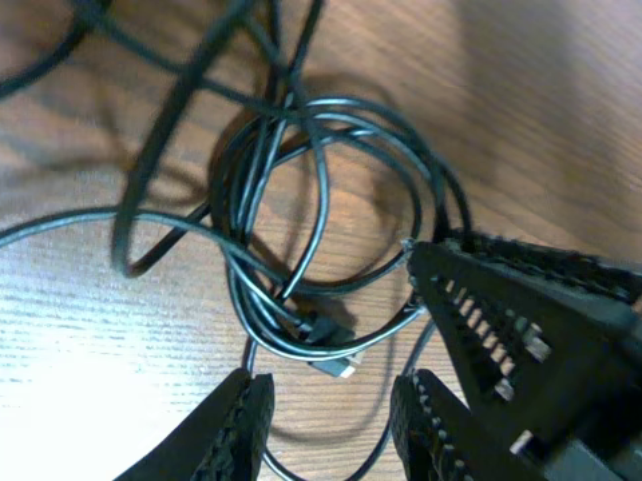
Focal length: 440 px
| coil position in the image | column 302, row 213 |
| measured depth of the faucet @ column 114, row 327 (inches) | faucet not found |
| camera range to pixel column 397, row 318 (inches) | 9 |
